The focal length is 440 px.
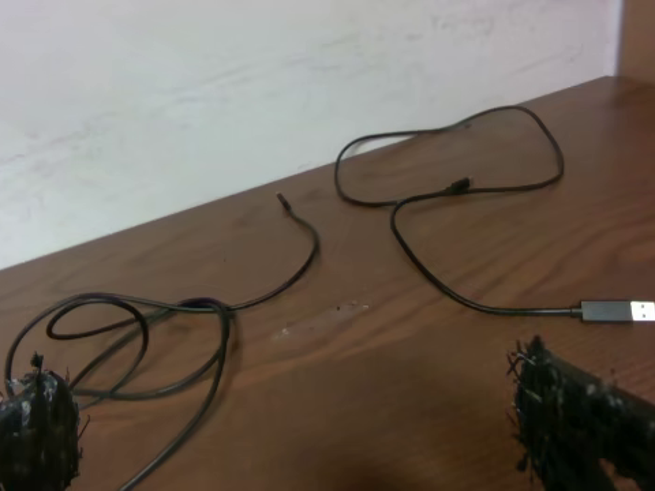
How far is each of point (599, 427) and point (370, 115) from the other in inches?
22.63

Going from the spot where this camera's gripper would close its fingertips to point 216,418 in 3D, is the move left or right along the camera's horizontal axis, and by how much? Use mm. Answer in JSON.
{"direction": "left", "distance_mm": 68}

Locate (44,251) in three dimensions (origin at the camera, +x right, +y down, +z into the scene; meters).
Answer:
(-0.399, 0.009, 0.583)

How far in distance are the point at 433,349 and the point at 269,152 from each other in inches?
14.89

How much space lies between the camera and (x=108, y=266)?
1.698 feet

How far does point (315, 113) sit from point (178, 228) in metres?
0.237

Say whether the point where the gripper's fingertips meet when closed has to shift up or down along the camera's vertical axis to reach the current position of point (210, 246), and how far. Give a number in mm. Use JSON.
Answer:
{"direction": "up", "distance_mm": 34}

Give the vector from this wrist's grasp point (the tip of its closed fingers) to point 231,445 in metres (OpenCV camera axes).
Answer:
(-0.053, 0.095, 0.187)

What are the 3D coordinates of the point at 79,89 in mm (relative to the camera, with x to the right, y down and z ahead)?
(-298, -188, 501)

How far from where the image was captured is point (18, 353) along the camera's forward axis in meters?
0.407

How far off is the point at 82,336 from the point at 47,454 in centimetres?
37.9

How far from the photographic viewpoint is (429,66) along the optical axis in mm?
597

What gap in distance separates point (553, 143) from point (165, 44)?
46.2 centimetres

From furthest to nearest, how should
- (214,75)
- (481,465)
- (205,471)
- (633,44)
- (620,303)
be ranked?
(633,44) → (214,75) → (620,303) → (205,471) → (481,465)

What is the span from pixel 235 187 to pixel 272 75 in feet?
0.513

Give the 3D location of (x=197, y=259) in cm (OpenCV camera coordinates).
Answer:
(-14.6, 1.6, 48.4)

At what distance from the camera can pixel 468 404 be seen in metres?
0.275

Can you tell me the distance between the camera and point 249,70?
1.778 ft

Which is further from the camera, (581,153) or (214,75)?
(214,75)

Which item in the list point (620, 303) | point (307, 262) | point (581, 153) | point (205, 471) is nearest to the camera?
point (205, 471)

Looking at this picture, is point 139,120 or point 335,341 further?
point 139,120

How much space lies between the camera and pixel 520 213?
0.429 meters

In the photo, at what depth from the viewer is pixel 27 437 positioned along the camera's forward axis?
75mm

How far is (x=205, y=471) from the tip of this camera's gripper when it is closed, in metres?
0.215

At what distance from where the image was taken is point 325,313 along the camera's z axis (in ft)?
1.212

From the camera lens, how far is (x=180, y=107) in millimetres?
541

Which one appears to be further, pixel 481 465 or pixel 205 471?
pixel 205 471
